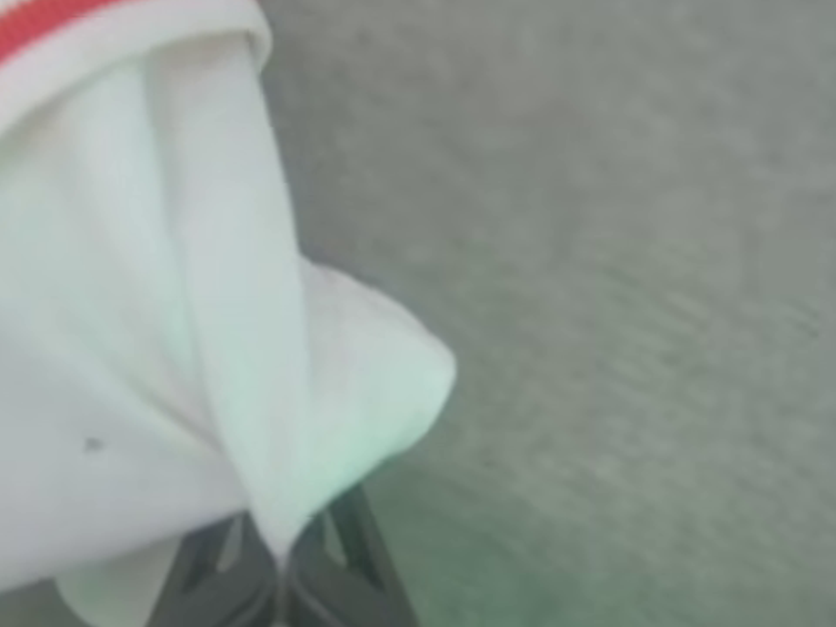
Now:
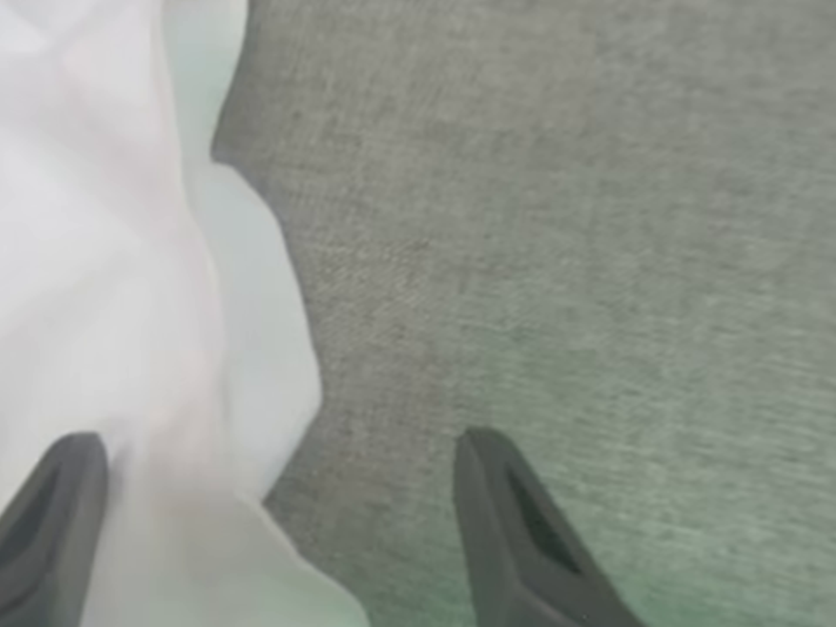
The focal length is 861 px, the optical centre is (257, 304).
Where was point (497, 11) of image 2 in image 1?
[631, 382]
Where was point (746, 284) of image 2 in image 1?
out of view
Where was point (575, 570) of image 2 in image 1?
on the gripper
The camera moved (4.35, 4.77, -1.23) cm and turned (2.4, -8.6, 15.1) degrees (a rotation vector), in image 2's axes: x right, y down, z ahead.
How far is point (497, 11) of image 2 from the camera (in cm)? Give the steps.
Same point in image 1: (631, 382)
Lens distortion: small
Without the rotation = (631, 382) rotated by (-2.4, 8.6, -15.1) degrees = (810, 299)
Shift in x = 810 - 497 = 313 px
Pixels from centre = 810 - 257 = 553 px
Depth = (focal length * move right - pixels from centre * move ahead) / shift = (861 * 4.35 - 553 * (-1.23)) / 313 = (3745.35 - (-680.19)) / 313 = 4425.54 / 313 = 14.1 cm
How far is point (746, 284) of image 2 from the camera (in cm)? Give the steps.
Same point in image 1: out of view, so can't triangulate
Depth ≈ 12.3 cm
